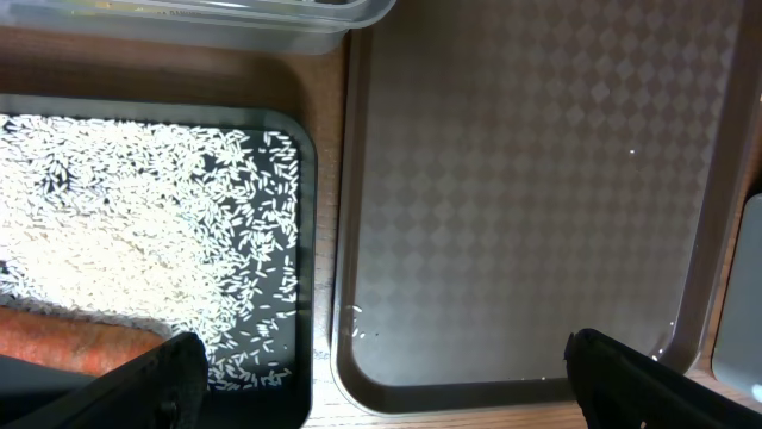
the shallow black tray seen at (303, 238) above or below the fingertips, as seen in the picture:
above
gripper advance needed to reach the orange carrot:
3.4 inches
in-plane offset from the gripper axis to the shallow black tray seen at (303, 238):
2.0 inches to the left, then 1.9 inches down
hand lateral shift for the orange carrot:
6.6 inches to the left
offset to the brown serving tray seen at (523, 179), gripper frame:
3.8 inches to the right, then 0.9 inches down, then 7.1 inches forward
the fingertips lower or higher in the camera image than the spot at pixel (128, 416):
higher
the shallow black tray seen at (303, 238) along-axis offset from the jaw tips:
5.5 inches
